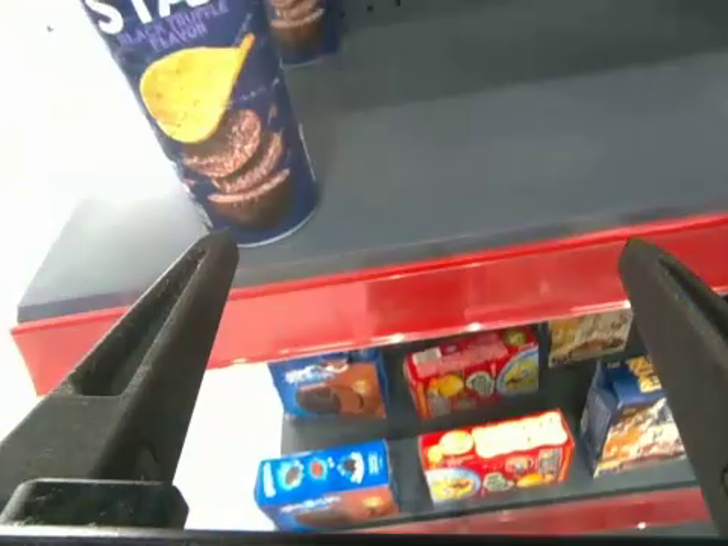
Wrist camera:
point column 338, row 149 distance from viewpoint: 29.5 centimeters
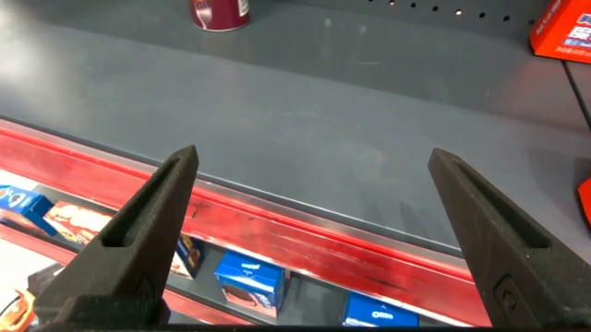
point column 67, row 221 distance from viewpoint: 53.6 centimeters
